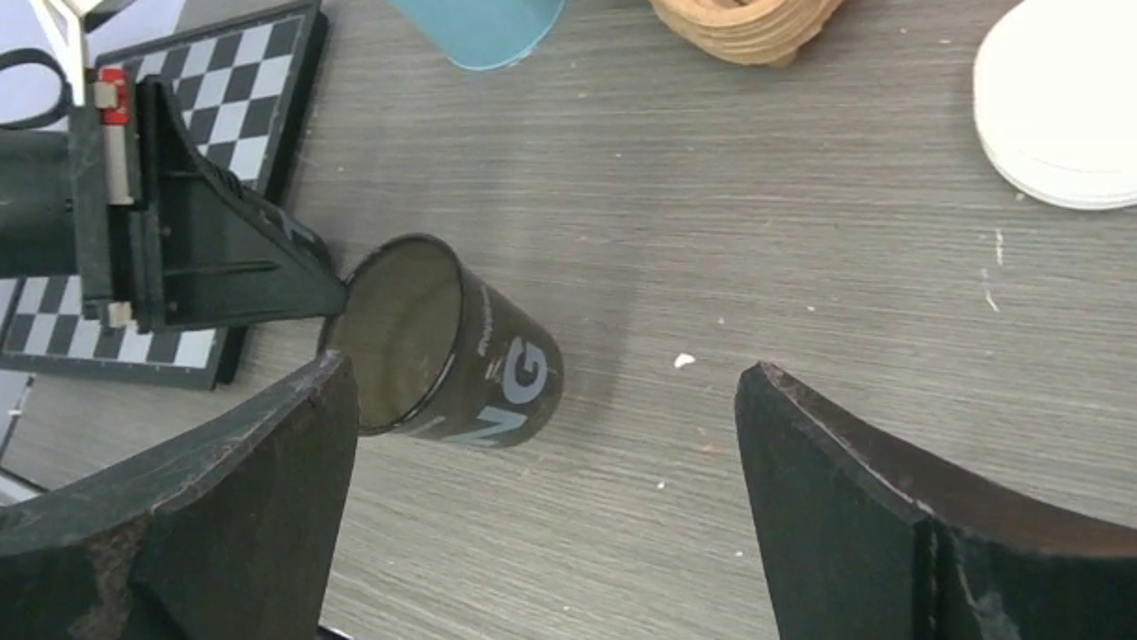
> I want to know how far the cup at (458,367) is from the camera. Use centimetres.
32 cm.
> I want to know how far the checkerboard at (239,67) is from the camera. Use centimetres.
65 cm.
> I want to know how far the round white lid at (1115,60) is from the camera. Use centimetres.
31 cm.
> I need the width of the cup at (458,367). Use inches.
4 in or so.
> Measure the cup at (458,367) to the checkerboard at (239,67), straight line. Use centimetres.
45 cm or so.
